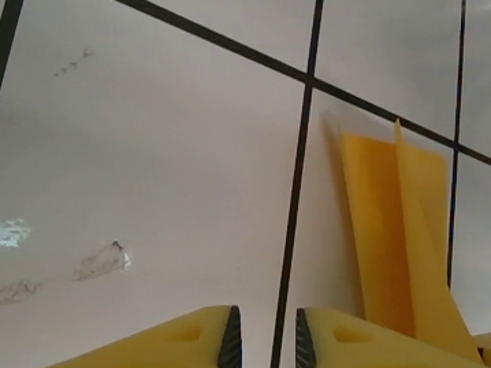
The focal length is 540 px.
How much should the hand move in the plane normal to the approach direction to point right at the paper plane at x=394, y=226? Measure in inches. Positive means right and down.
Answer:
2.0, 2.2
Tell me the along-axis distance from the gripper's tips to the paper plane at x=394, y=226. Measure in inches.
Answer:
4.2
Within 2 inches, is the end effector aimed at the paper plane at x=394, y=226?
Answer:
no
